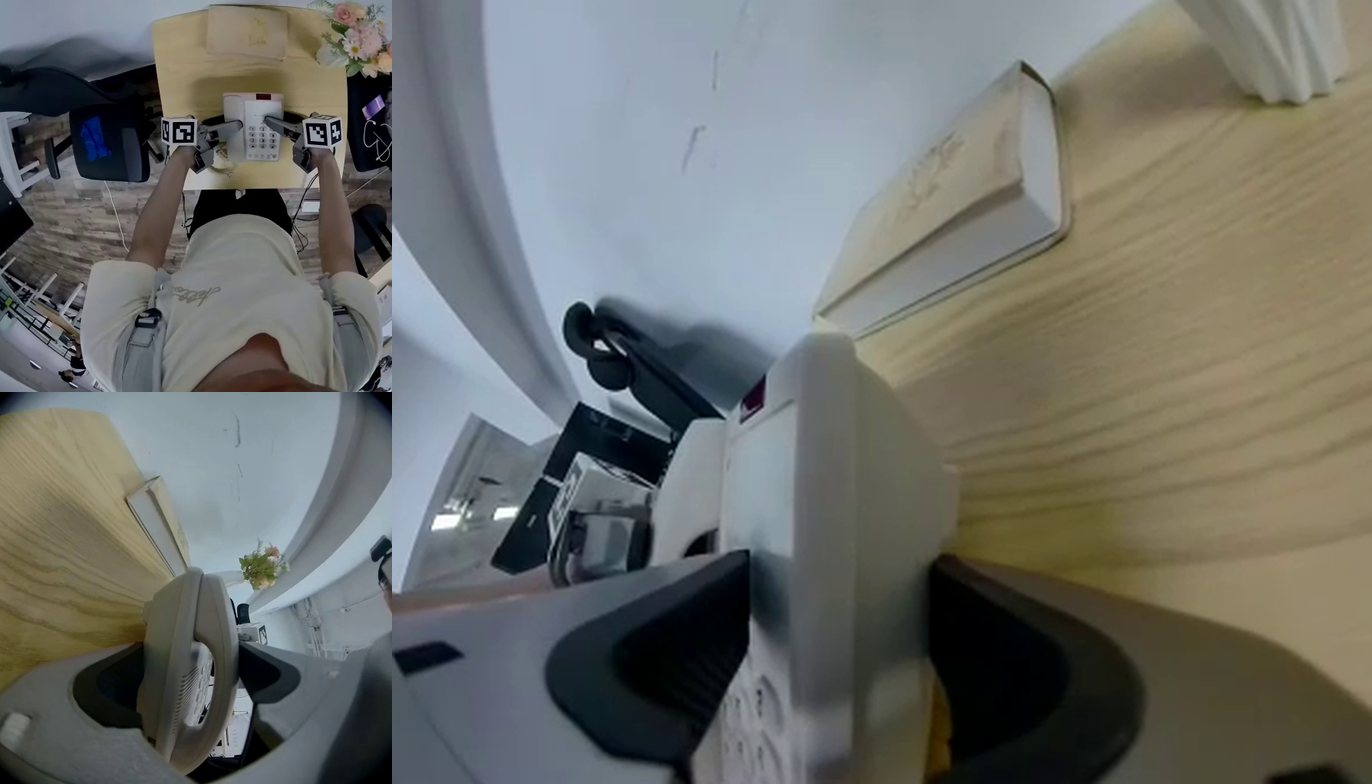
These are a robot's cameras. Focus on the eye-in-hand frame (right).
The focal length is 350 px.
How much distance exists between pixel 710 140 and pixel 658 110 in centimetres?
7.3

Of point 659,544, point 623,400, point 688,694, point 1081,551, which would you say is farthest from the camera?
point 623,400

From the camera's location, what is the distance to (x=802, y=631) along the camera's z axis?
6.6 centimetres

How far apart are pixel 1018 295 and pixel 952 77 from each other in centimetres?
22.2

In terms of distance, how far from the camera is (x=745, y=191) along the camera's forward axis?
0.370 meters

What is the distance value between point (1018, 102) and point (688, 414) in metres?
0.702

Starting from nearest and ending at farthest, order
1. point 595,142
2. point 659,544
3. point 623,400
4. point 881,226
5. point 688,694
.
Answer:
point 688,694, point 659,544, point 881,226, point 595,142, point 623,400

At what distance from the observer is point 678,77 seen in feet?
0.801

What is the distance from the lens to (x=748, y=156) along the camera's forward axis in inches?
12.89

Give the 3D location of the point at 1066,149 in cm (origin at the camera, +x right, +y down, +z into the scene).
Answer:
(11.6, -14.7, 17.9)

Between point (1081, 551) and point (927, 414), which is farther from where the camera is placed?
point (927, 414)

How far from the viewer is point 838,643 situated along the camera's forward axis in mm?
66

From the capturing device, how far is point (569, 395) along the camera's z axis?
1.600 m

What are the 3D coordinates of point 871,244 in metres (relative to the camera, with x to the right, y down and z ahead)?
(-0.006, -0.111, 0.251)

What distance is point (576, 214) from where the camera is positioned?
1.366 ft

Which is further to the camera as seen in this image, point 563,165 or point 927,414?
point 563,165

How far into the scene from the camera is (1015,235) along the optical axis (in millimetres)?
169

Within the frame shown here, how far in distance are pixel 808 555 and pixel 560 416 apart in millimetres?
2596

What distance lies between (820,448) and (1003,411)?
10.3 centimetres

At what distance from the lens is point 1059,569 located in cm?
10.5

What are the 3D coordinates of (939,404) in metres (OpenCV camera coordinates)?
(0.031, 0.007, 0.192)

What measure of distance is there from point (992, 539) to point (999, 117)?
0.220 m
